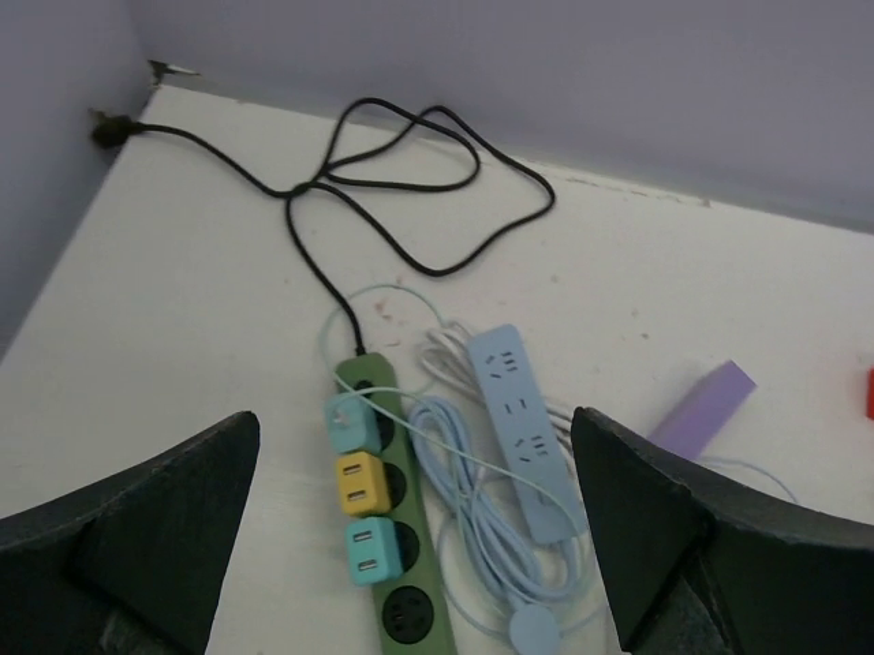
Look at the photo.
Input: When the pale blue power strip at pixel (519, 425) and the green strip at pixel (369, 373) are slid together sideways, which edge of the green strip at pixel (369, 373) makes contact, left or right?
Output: right
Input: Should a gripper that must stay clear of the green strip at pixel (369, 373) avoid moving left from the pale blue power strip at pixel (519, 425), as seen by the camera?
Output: yes
